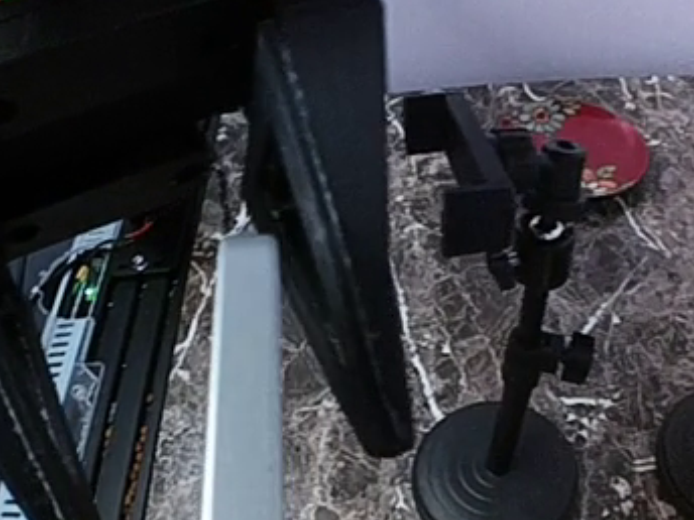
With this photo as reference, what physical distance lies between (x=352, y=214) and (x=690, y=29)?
836 mm

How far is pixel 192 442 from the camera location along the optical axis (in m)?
0.49

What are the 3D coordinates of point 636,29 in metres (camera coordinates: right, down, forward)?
(0.356, -0.282, 0.767)

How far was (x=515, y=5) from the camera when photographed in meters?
0.75

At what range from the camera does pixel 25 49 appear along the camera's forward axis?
0.301 ft

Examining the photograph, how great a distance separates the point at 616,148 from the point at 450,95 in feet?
1.48

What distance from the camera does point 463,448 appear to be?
44.1 centimetres

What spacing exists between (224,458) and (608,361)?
0.48m

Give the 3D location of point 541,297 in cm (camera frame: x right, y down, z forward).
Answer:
(8.9, 1.6, 31.0)

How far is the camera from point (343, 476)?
457mm

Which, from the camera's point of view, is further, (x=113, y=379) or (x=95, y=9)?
(x=113, y=379)

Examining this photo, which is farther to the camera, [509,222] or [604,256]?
[604,256]

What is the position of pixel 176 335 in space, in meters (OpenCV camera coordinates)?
(-0.142, 0.063, 0.562)

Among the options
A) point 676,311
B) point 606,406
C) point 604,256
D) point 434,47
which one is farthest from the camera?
point 434,47

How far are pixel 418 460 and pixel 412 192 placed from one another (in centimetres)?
28.7

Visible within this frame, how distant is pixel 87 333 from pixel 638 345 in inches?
17.98

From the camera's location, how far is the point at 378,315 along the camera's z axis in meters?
0.10

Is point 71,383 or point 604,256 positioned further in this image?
point 604,256

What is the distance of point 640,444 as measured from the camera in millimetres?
445

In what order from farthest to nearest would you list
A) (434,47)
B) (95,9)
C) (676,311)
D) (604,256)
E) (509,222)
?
(434,47), (604,256), (676,311), (509,222), (95,9)

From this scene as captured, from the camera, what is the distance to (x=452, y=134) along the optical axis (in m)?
0.26

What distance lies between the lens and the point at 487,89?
29.99 inches

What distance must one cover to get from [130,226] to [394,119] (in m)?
0.30
